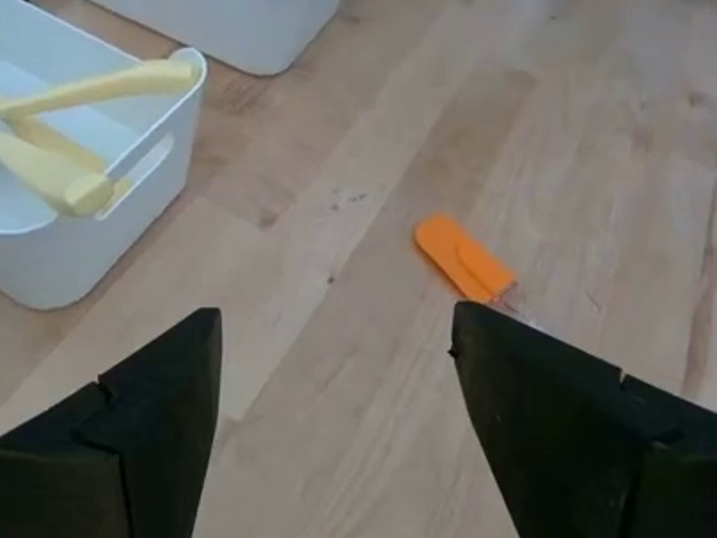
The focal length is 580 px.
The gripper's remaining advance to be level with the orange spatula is 192 mm.
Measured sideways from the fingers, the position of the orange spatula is 101 mm to the right.
